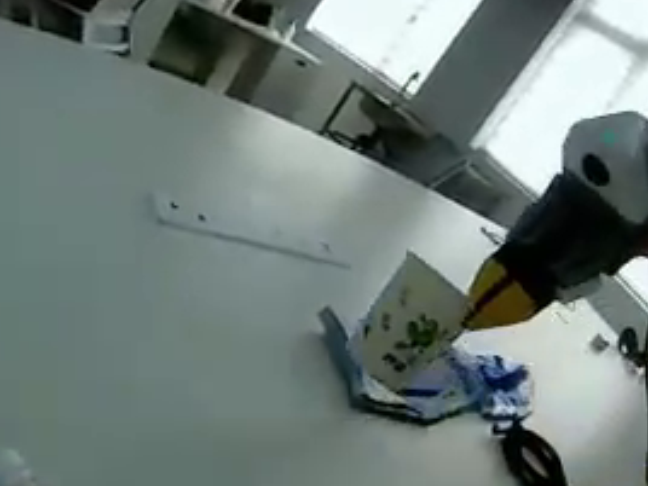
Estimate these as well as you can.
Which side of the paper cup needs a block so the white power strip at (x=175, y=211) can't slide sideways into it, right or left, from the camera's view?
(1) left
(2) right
1
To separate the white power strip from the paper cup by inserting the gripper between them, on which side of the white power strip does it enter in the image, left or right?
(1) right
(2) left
1
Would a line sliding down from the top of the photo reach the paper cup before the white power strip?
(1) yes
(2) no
2
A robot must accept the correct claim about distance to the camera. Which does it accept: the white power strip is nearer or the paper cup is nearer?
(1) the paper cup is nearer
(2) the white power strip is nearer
1
